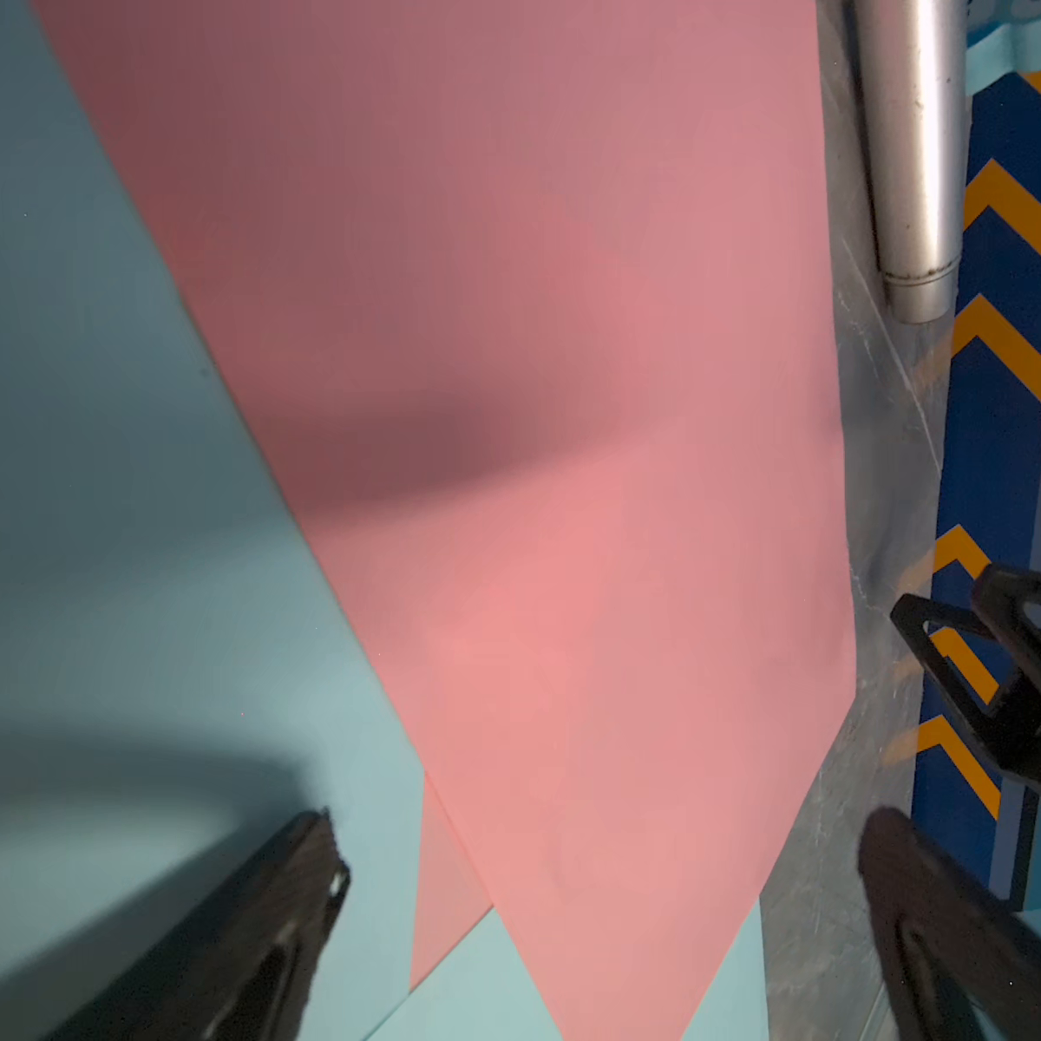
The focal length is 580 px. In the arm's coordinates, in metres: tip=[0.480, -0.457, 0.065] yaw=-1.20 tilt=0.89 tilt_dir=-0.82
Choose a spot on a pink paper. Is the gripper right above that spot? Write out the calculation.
Pink paper: at (450, 908)
Going straight down, the gripper lands at: (457, 748)
Offset right in the picture ~ -0.003 m
Offset up in the picture ~ -0.034 m
Picture right, in the arm's axes = (cos(yaw), sin(yaw)) = (cos(-1.20), sin(-1.20)) = (0.362, -0.932)
Picture up, in the arm's axes = (-sin(yaw), cos(yaw)) = (0.932, 0.362)
Move = offset right * picture right + offset up * picture up = -0.003 * (0.362, -0.932) + (-0.034) * (0.932, 0.362) = (-0.033, -0.010) m
New position = tip + move = (0.480, -0.457) + (-0.033, -0.010) = (0.447, -0.467) m
Distance to move = sqrt((-0.033)**2 + (-0.010)**2) = 0.034 m
Lined up (within 0.02 m)? 0.034 >= 0.02, so no
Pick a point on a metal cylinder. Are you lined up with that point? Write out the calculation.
Metal cylinder: at (913, 34)
Going straight down, the gripper lands at: (457, 748)
Offset right in the picture ~ 0.170 m
Offset up in the picture ~ 0.180 m
Picture right, in the arm's axes = (cos(yaw), sin(yaw)) = (cos(-1.20), sin(-1.20)) = (0.362, -0.932)
Picture up, in the arm's axes = (-sin(yaw), cos(yaw)) = (0.932, 0.362)
Move = offset right * picture right + offset up * picture up = 0.170 * (0.362, -0.932) + 0.180 * (0.932, 0.362) = (0.229, -0.093) m
New position = tip + move = (0.480, -0.457) + (0.229, -0.093) = (0.709, -0.550) m
Distance to move = sqrt(0.229**2 + (-0.093)**2) = 0.247 m
Lined up (within 0.02 m)? 0.247 >= 0.02, so no
